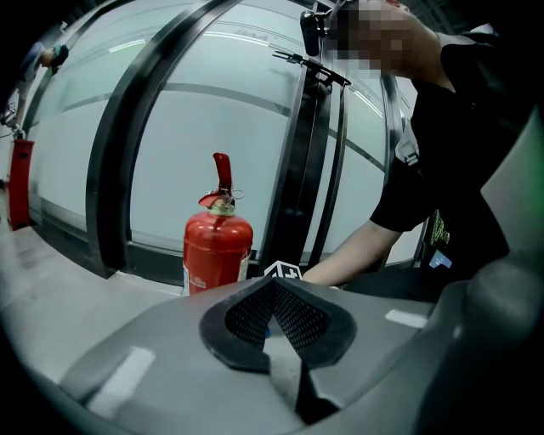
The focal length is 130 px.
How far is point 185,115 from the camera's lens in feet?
1.219

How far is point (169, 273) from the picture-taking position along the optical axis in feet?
1.423

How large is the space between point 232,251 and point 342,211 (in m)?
0.622

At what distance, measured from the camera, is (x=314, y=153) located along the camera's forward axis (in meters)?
0.519

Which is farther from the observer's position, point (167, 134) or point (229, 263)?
point (167, 134)

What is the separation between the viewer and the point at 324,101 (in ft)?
1.628

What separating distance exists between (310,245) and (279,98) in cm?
70.2

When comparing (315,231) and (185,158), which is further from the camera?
(315,231)

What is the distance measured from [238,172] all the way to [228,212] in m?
0.303

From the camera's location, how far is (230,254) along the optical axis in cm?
18.8

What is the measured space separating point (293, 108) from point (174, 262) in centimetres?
79.3

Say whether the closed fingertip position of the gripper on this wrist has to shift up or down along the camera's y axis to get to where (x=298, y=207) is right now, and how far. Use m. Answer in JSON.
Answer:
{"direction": "up", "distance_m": 0.092}

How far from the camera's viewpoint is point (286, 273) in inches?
10.59

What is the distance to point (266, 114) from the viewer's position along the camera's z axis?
0.454 meters

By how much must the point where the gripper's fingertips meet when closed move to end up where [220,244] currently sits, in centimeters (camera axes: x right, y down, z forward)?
(-8.5, -1.2, 7.1)

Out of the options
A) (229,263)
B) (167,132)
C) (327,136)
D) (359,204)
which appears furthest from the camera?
(359,204)

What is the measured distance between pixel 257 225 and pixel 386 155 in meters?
1.050

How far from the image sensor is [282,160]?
438mm

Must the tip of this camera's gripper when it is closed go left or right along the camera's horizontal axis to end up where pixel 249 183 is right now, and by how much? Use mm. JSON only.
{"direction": "left", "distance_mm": 96}

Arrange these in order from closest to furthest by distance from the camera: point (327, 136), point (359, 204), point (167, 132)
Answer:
point (167, 132), point (327, 136), point (359, 204)

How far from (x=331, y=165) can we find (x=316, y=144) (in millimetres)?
122

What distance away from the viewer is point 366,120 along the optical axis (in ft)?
2.033

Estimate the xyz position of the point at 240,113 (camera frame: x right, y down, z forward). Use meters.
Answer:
(-0.126, -0.419, 0.430)

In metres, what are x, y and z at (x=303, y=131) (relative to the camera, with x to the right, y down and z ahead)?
(0.135, -0.375, 0.493)

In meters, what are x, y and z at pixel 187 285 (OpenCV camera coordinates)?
(-0.152, 0.125, 0.189)

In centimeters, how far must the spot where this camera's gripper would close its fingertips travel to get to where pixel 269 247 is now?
39.7

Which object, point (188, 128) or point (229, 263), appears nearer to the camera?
point (229, 263)
